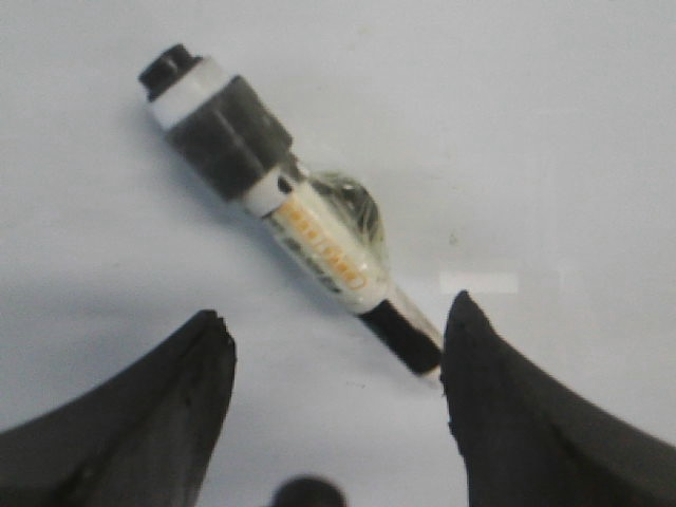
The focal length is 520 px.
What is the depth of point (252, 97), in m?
0.120
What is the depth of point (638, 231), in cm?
16.1
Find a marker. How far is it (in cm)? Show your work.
Position in the image: (322, 217)
Edge pixels: (152, 63), (403, 293)
Size in pixels = √((403 − 152)² + (293 − 63)²) = 340 px
Actual size ≈ 8.7 cm
Distance = focal length × actual size / size in pixels = 520 × 8.7 / 340 = 13.3 cm
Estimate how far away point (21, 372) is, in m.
0.184
